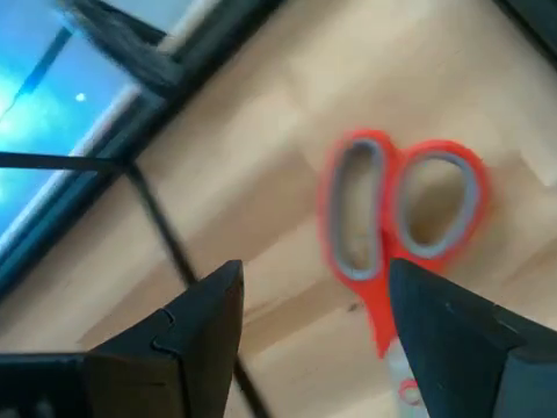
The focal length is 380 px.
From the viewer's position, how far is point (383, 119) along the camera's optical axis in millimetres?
177

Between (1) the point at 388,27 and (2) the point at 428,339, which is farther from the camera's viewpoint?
(1) the point at 388,27

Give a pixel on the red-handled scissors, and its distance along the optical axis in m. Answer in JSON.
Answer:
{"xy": [400, 215], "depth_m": 0.162}

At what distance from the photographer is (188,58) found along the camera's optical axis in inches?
8.07

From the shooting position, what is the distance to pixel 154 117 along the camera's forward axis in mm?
226

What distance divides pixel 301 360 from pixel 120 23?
21.3cm

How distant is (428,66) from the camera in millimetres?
167

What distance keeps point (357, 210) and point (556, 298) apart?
0.09 metres

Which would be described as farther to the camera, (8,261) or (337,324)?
(8,261)

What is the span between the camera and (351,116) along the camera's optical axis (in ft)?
0.60

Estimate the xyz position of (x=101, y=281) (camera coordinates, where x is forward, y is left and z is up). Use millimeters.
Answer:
(273, 128, -53)

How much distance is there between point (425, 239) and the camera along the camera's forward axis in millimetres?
170

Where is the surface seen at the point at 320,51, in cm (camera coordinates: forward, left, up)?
(19.1, -2.2, 8.0)

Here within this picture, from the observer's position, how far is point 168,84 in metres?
0.20

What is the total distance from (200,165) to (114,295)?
11.8 centimetres

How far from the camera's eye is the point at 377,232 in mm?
171

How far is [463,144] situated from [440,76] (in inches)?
1.27

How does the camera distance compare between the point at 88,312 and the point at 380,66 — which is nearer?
the point at 380,66
